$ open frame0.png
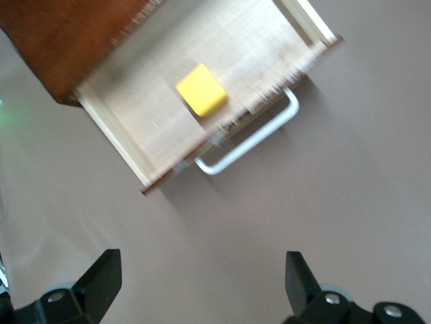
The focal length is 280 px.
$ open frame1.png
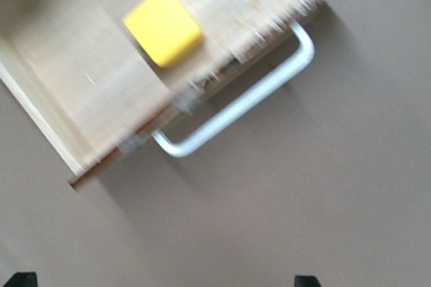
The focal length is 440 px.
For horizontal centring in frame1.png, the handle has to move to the left.
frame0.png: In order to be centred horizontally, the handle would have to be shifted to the left.
